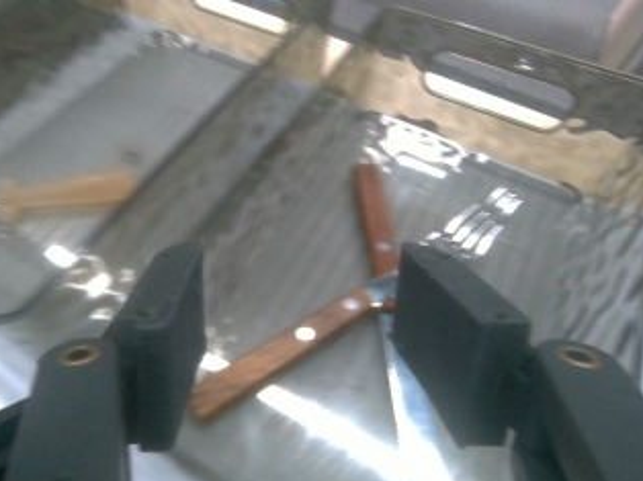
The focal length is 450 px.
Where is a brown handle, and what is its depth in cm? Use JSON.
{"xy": [228, 383], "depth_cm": 20.0}
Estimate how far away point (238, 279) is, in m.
0.242
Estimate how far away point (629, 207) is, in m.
0.203
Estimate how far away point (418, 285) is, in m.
0.088
